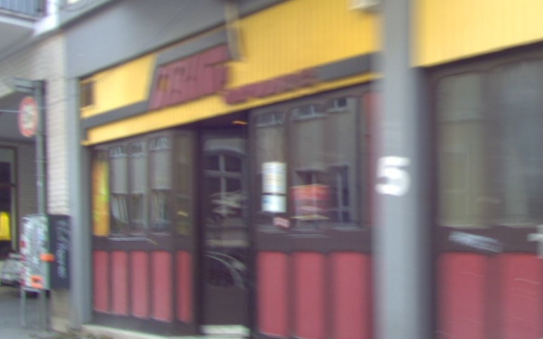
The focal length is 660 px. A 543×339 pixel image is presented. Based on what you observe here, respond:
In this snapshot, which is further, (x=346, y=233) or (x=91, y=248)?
(x=91, y=248)

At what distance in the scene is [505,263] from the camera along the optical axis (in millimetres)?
4620

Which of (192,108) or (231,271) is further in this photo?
(231,271)

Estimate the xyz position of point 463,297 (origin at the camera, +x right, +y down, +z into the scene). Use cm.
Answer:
(148, 96, 486)

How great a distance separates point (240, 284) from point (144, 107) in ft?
7.89

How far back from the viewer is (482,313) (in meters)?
4.68

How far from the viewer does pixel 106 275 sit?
9405 millimetres

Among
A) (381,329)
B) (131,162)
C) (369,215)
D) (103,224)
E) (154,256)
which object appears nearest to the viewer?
(381,329)

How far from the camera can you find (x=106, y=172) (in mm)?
9531

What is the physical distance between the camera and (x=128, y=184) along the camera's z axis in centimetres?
1031

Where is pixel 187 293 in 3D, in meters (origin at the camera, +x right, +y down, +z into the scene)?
(-0.99, 1.45, 8.07)

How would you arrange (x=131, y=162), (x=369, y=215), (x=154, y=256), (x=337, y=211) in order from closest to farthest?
(x=369, y=215) < (x=337, y=211) < (x=154, y=256) < (x=131, y=162)

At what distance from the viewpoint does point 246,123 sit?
24.0 feet

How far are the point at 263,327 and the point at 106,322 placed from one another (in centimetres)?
266

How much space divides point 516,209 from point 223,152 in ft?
13.3

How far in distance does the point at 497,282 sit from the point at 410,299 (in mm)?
724

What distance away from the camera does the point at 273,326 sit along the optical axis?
21.6 ft

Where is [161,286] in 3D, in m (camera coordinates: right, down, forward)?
(-1.32, 1.40, 8.26)

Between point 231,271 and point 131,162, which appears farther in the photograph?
point 131,162

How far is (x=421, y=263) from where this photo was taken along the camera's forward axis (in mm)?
5137

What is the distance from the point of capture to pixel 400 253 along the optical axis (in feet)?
16.9

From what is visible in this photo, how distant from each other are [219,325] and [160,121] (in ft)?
8.16

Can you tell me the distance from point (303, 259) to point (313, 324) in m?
0.62
